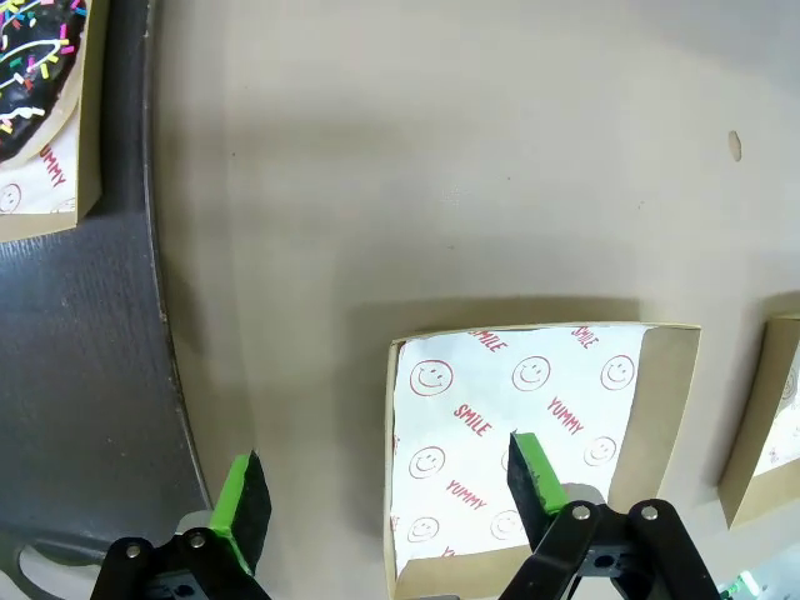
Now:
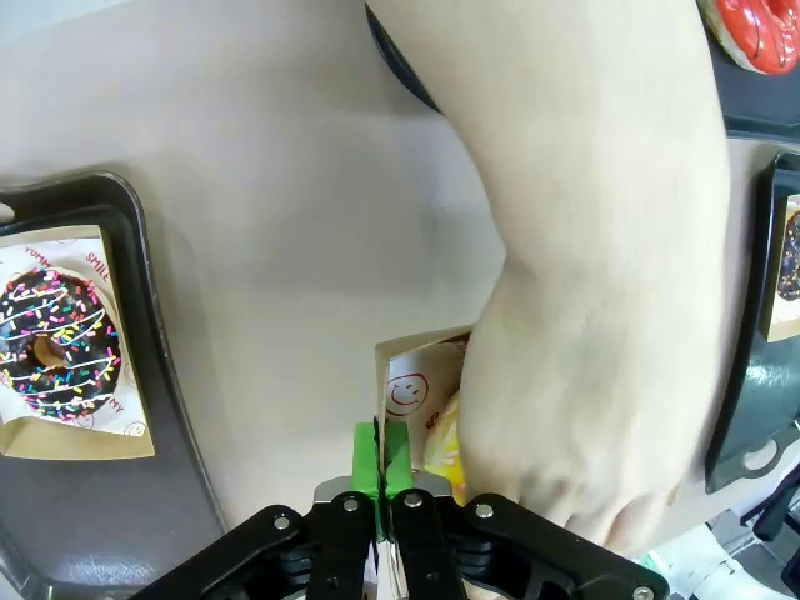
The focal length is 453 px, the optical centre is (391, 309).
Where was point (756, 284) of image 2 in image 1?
out of view
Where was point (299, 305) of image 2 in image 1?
[380, 21]
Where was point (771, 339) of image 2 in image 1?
out of view
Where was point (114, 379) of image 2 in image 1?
[53, 78]
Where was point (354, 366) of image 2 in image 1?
[459, 137]
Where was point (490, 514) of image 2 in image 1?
on the gripper
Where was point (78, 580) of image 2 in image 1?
out of view
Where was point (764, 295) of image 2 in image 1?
out of view
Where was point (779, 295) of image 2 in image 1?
out of view
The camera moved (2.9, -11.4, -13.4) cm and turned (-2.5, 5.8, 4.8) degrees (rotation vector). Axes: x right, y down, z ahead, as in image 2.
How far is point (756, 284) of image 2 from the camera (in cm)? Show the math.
Match in image 1: out of view, so can't triangulate
Estimated depth ~ 33.5 cm
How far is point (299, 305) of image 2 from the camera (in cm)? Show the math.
Match in image 1: (380, 21)
Lens distortion: too large to triangulate
Estimated depth ~ 27.9 cm
